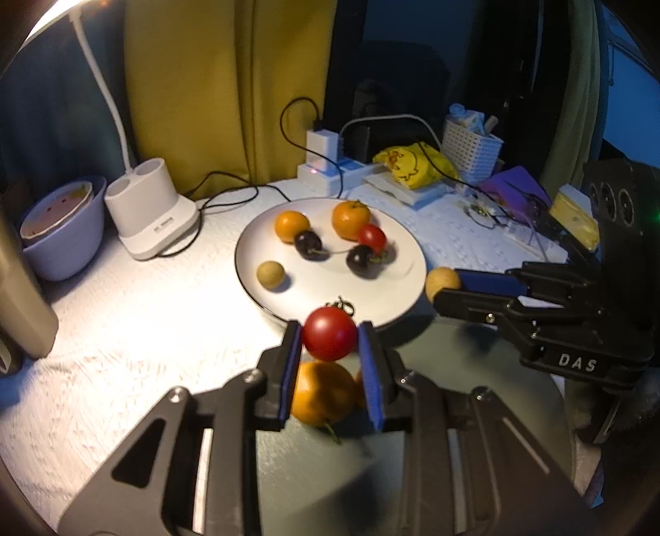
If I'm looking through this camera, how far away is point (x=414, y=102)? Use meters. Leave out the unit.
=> 0.473
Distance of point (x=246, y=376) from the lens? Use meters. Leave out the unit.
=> 0.077
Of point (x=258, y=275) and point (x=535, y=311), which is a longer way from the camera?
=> point (x=258, y=275)
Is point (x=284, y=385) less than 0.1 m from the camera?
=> Yep.
